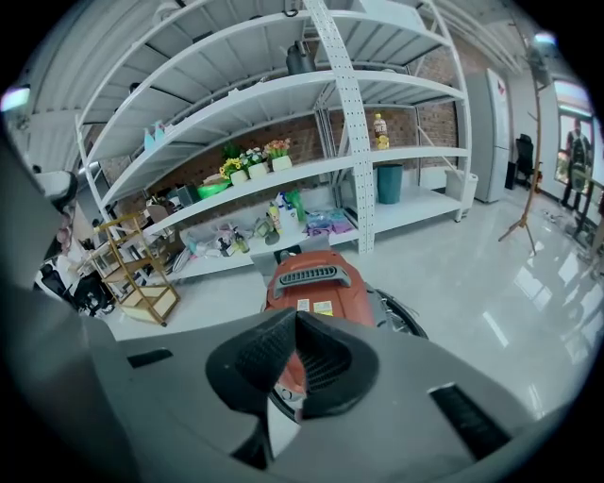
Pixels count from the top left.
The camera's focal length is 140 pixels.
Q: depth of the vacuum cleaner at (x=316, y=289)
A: About 26.9 cm.
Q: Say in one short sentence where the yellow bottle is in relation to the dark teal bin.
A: The yellow bottle is on the shelf above the dark teal bin.
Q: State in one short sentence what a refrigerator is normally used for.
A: A refrigerator is normally used for keeping food and drinks cold.
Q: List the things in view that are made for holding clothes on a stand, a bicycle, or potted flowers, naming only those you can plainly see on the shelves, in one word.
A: Flowers
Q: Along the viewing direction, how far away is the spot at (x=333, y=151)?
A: Estimated at 107.6 cm.
